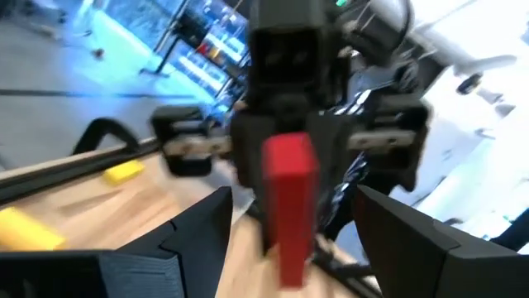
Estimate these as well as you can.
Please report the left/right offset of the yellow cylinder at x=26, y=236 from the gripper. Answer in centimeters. 23.6 left
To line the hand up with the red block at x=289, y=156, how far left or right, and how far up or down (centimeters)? 0.1 left, 1.9 up
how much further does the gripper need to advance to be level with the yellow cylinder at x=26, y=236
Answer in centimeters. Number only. 10.9
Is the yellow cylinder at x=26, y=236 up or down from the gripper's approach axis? down
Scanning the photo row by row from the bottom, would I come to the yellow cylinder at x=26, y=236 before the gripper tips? yes
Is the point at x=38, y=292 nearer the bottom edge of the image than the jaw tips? yes
